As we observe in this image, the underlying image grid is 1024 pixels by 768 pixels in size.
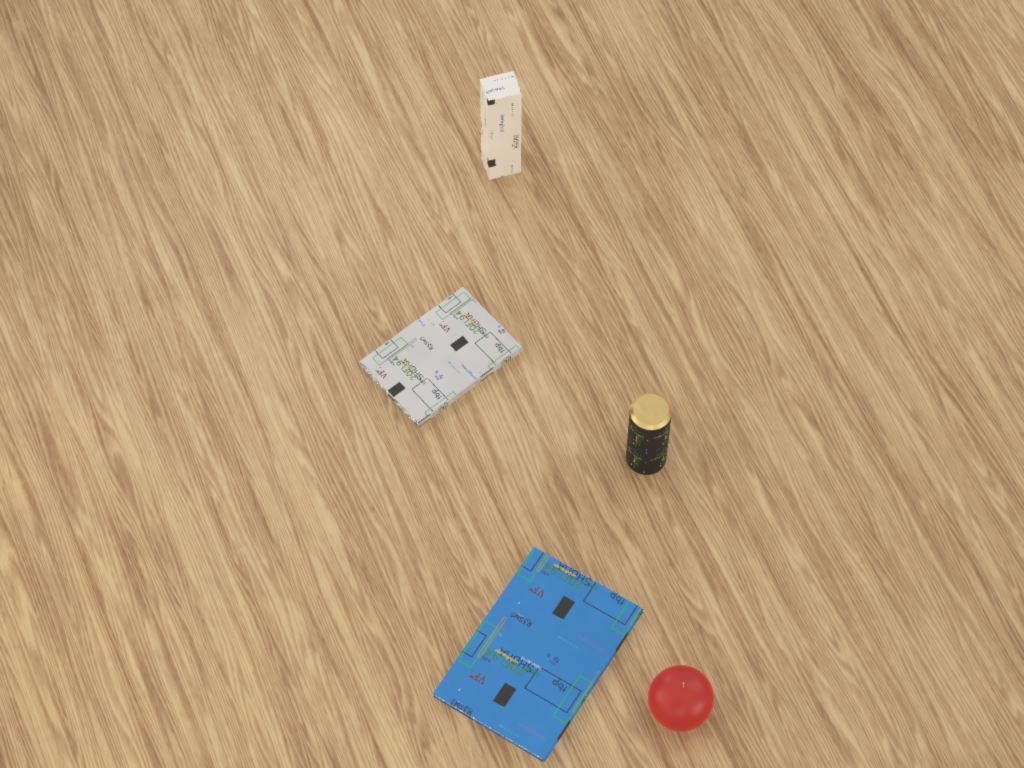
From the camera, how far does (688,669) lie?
10.157ft

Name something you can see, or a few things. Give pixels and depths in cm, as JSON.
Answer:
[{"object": "book", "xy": [538, 654], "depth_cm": 316.5}]

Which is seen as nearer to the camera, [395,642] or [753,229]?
[395,642]

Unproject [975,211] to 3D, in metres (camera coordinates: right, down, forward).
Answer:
(0.639, -0.238, 3.499)

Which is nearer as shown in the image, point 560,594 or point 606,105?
point 560,594

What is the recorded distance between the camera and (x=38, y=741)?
3.120m

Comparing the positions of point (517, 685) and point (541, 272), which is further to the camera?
point (541, 272)

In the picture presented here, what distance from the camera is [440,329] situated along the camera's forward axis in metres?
3.391

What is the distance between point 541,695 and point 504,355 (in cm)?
48.5

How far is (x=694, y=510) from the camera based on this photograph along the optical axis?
10.746ft

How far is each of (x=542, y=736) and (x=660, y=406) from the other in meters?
0.439

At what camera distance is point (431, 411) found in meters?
3.331

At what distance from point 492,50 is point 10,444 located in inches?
35.22

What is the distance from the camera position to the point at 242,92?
3594 mm

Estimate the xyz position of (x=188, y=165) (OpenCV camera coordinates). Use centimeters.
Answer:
(-45.0, -30.4, 353.3)

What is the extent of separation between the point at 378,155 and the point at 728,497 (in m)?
0.708

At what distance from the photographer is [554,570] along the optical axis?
3.221 m

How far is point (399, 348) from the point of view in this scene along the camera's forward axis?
3377mm
